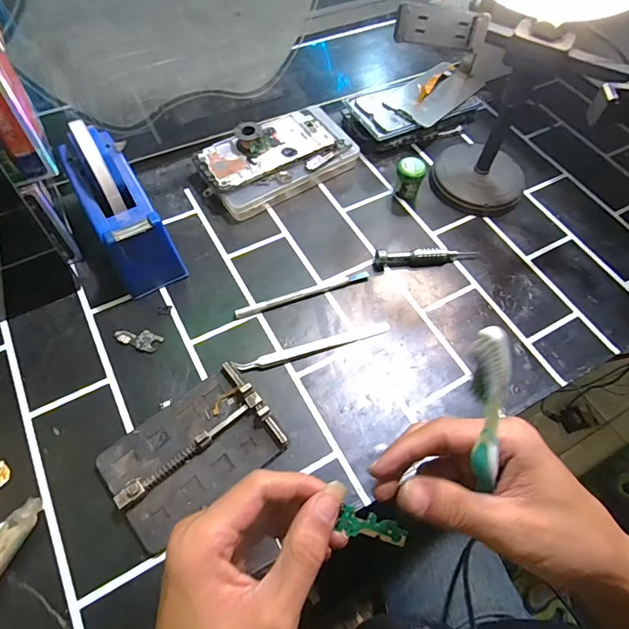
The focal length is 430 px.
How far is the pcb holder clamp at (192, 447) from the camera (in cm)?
34.3
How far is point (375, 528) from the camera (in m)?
0.230
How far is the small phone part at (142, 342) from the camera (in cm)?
39.8
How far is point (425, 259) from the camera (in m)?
0.447
